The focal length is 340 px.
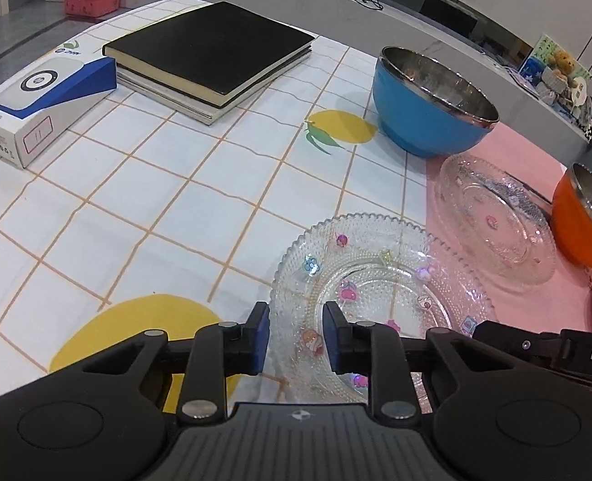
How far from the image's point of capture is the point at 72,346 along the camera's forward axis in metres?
0.126

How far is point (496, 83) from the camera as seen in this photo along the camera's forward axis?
1.121 m

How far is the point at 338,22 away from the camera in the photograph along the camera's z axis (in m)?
1.134

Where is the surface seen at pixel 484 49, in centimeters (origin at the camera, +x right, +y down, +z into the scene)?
(89.7, -90.2, 123.8)

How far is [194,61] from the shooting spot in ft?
0.796

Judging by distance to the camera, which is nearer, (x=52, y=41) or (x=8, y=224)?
(x=8, y=224)

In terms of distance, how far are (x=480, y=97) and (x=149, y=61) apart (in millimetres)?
306

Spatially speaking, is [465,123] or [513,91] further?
[513,91]

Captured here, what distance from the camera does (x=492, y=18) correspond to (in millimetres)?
1091

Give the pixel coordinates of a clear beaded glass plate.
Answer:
[371,290]

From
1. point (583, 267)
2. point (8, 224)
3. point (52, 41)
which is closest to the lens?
point (8, 224)

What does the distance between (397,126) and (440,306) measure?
0.154m

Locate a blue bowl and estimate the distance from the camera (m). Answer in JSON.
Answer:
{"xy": [430, 104], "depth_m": 0.225}

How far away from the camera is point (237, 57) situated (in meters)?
0.265

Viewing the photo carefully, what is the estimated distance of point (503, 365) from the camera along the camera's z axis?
7.3 cm

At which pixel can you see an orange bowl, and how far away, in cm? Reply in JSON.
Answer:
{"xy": [589, 222], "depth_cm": 22.6}

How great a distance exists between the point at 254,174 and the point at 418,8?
1.514m

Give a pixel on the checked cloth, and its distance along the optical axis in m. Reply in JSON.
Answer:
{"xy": [117, 222], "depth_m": 0.169}

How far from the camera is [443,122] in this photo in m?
0.233

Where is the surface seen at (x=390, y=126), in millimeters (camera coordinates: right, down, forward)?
(81, -98, 271)

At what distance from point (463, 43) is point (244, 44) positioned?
4.563 ft
